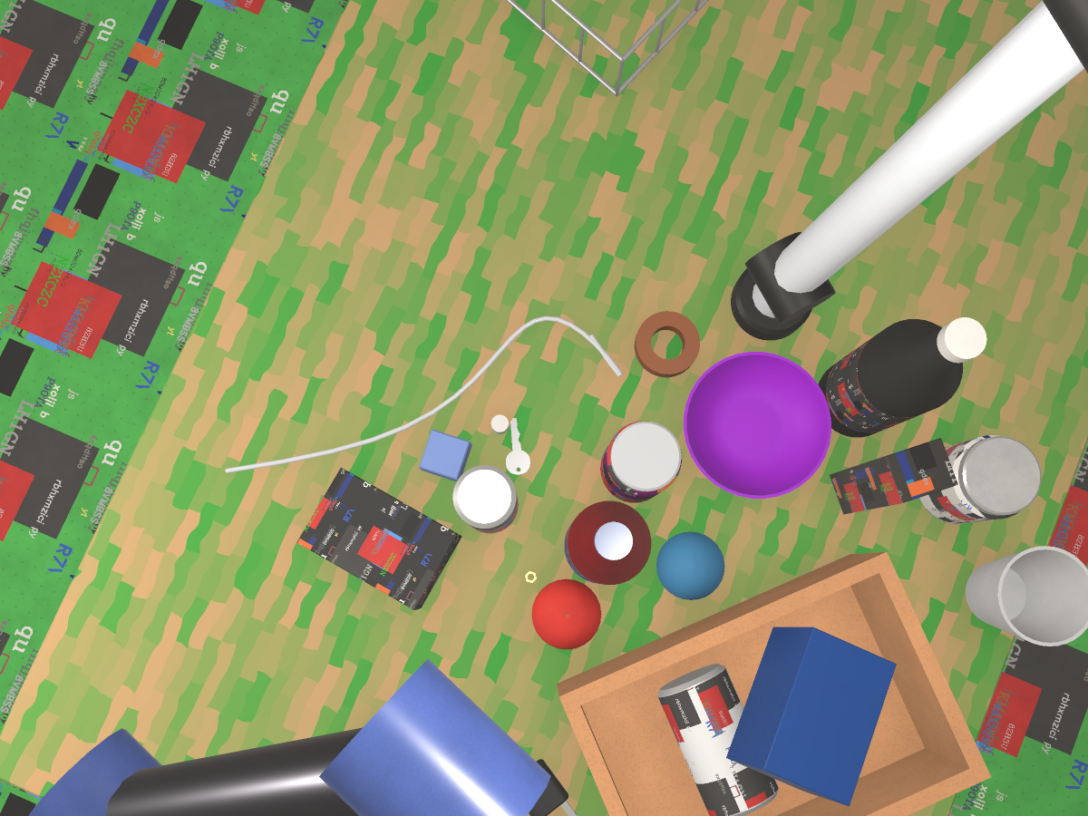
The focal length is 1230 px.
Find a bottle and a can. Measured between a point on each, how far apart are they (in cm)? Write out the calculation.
Bottle: at (899, 374), depth ≈ 95.4 cm
Can: at (486, 499), depth ≈ 102.0 cm
Offset across the image ≈ 34.0 cm
Depth offset = 102.0 - 95.4 = 6.6 cm
Total distance = √(offset across the image² + depth offset²) = √(34.0² + 6.6²) = 34.6 cm
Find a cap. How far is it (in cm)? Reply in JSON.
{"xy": [500, 424], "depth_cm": 114.5}
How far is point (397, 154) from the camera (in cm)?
119.8
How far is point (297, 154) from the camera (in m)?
1.20
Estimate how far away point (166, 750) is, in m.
1.12
